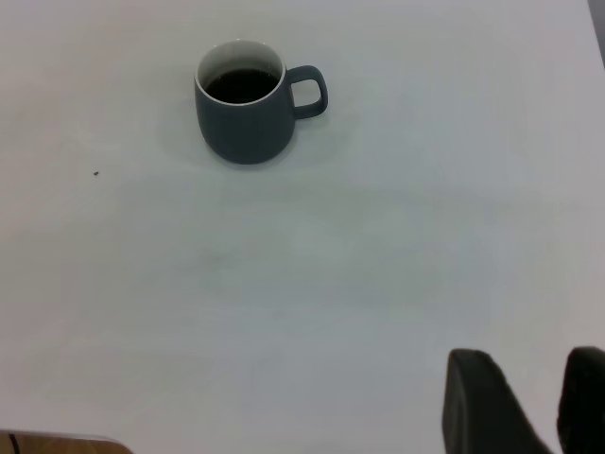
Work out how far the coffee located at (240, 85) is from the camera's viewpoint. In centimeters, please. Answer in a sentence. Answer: Relative to the camera, the coffee located at (240, 85) sits at a depth of 55.7 cm.
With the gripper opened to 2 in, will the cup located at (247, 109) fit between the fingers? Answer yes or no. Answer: no
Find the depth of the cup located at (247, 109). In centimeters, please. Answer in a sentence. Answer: Along the camera's viewing axis, the cup located at (247, 109) is 49.9 cm out.
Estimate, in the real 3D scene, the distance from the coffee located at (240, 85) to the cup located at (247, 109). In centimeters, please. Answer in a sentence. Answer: The segment joining the coffee located at (240, 85) and the cup located at (247, 109) has a length of 6.9 cm.
